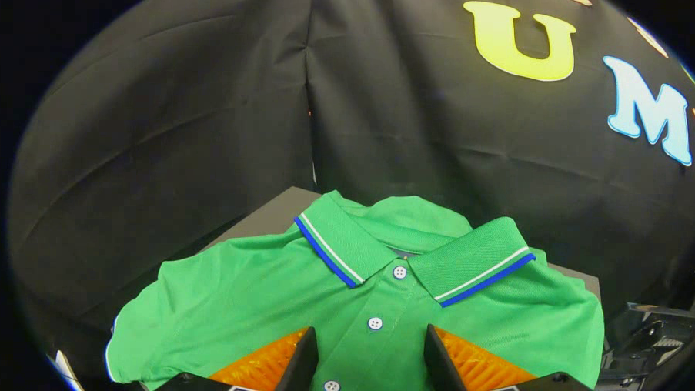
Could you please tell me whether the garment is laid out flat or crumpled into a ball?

Laid out flat

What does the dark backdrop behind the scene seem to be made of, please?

It seems to be made of black fabric.

Depth of the green shirt at (262, 309) from the viewer?

Around 15.3 cm.

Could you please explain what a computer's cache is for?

A cache keeps frequently used data close at hand so that the computer can get to it more quickly.

Tell me how far it is between the green shirt at (262, 309) and the spot at pixel (502, 375).

Around 15.5 cm.

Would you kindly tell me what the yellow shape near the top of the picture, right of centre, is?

A letter U

